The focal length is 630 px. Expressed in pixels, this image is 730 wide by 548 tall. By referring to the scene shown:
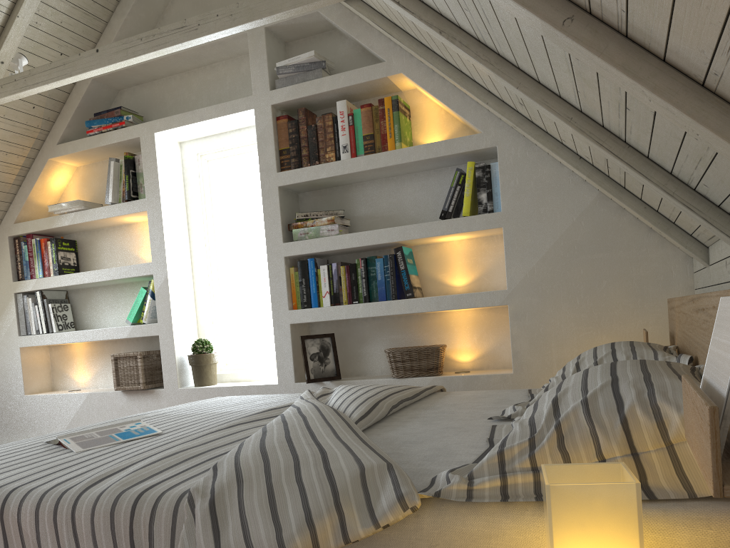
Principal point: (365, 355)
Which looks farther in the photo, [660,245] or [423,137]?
[423,137]

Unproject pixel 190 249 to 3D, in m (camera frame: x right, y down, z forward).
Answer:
(-0.96, -0.58, 3.44)

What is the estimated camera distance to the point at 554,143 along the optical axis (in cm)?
204

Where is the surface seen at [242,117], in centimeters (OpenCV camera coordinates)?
(-61, -118, 310)

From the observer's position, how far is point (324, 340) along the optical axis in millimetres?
2972

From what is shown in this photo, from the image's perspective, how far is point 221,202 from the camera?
11.6 feet

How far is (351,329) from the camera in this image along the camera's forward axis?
3.11 meters

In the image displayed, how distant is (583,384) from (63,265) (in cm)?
341

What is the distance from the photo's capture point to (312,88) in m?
2.87

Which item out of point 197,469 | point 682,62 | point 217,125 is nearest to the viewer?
point 682,62

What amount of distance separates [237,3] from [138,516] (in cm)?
211

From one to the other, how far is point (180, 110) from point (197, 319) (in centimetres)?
113

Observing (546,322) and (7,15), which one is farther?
(7,15)

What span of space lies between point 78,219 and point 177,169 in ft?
2.06

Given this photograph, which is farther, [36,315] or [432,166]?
[36,315]

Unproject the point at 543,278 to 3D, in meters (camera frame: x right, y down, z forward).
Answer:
(0.73, -0.31, 2.55)

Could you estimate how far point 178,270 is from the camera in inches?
132

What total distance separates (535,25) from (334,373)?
7.04 ft

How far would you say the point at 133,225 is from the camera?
3.57 m

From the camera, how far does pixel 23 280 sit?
12.0 feet

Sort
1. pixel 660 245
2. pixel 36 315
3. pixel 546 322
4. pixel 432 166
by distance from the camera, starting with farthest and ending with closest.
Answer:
1. pixel 36 315
2. pixel 432 166
3. pixel 546 322
4. pixel 660 245

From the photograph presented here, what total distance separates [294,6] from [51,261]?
7.05 feet

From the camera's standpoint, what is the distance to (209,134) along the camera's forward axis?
131 inches
